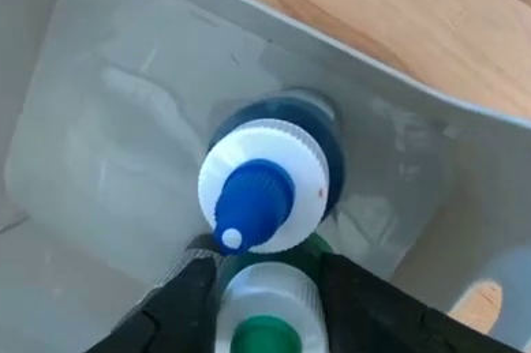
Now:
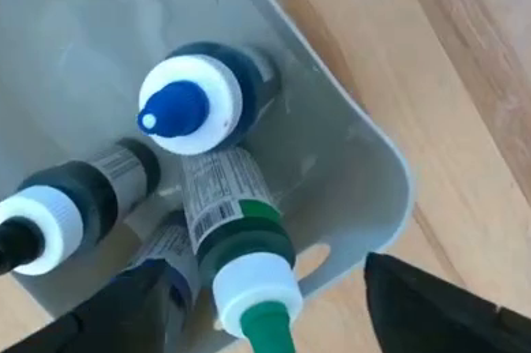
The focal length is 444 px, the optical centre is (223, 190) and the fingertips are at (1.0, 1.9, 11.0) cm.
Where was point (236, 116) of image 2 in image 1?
[327, 177]
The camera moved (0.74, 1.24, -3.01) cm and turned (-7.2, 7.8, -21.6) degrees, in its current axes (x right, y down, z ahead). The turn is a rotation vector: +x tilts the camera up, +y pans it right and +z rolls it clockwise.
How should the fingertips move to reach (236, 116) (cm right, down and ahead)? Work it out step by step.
In image 1: (327, 177)
Lens distortion: small
Without the rotation = (327, 177) rotated by (7.2, -7.8, 21.6) degrees = (274, 150)
Parallax in x = 274 − 236 = 38 px
Pixels from centre = 274 − 223 = 51 px
Depth = (focal length × move right − pixels from centre × move ahead) / parallax = (444 × 0.74 − 51 × (-3.01)) / 38 = (328.56 − (-153.51)) / 38 = 482.07 / 38 = 12.7 cm
Right of the camera = (x − centre x) × depth / focal length = (236 − 223) × 12.7 / 444 = 0.4 cm
Down from the camera = (y − centre y) × depth / focal length = (116 − 190) × 12.7 / 444 = -2.1 cm
Offset = (right, down, depth) − fingertips = (0.4, -2.1, 12.7) − (1.0, 1.9, 11.0) = (-0.6, -4.0, 1.7) cm
Between the fingers? no
